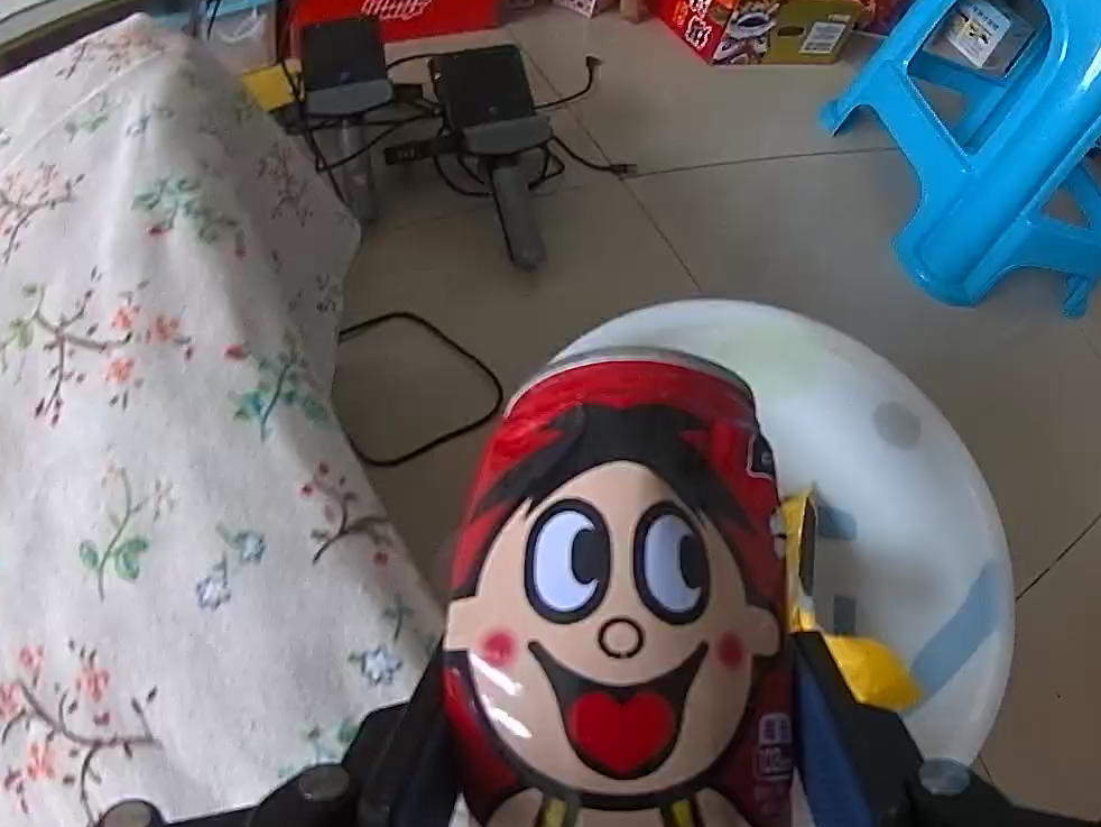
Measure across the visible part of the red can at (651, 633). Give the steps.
Actual size: about 5.0 cm
Endpoints: (445, 646), (782, 626)
Size in the image = sqrt((782 - 445)^2 + (646 - 626)^2) = 338 px
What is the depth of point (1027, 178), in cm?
63.3
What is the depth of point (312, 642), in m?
0.153
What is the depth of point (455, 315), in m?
0.589
